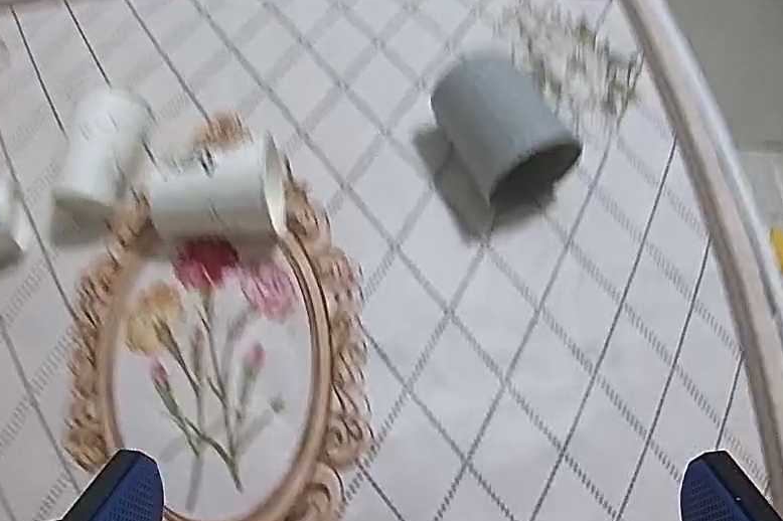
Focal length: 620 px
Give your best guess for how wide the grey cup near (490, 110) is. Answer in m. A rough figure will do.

roughly 0.08 m

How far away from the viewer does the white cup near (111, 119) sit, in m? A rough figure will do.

roughly 0.41 m

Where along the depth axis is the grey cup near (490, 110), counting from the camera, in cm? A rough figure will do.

roughly 44 cm

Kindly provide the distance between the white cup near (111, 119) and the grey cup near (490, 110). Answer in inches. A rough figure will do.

roughly 11 in

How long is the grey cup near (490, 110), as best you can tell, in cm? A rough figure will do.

roughly 13 cm

